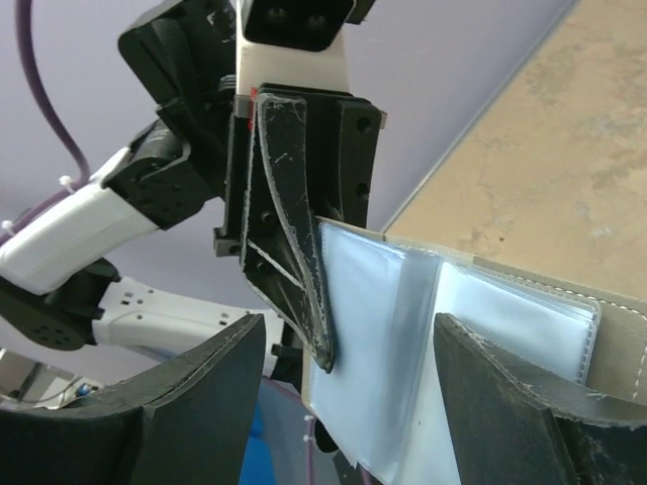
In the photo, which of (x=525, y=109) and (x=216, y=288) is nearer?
(x=525, y=109)

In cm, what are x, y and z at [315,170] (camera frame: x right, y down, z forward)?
(-0.3, -3.5, 21.5)

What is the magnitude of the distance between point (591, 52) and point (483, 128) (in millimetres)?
174

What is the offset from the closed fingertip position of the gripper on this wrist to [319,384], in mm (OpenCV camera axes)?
(-10, 38, 55)

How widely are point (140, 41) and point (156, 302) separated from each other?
30.1cm

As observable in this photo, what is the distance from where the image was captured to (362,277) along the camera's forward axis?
175mm

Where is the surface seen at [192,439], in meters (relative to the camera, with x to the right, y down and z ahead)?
(-0.024, 0.036, 0.081)

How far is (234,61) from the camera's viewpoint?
26.1 centimetres

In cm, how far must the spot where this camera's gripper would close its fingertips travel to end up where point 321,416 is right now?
7.6

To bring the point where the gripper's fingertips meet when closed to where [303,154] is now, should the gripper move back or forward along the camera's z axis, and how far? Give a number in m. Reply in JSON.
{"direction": "forward", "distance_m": 0.055}

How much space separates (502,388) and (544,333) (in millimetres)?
46

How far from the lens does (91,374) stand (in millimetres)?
789

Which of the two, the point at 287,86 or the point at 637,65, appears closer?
the point at 287,86

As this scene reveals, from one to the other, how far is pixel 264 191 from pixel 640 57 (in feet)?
1.74

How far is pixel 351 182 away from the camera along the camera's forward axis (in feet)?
0.70

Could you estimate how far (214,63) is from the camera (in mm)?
259

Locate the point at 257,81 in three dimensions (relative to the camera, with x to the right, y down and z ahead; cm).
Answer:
(-3.1, -7.7, 21.3)

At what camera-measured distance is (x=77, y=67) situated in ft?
1.98

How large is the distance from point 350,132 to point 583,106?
463 millimetres

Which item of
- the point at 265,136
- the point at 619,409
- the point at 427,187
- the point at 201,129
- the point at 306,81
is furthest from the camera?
the point at 427,187

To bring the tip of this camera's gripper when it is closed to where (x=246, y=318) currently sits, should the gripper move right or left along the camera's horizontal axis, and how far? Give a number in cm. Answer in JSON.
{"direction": "left", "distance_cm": 3.1}

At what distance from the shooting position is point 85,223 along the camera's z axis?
1.207 ft

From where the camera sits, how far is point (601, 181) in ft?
1.49

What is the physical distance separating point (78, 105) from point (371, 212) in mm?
481

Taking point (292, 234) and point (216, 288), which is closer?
point (292, 234)

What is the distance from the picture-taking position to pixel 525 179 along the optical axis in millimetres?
548

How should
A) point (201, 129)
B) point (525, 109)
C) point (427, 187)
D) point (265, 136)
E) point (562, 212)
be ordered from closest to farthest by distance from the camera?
point (265, 136)
point (201, 129)
point (562, 212)
point (525, 109)
point (427, 187)
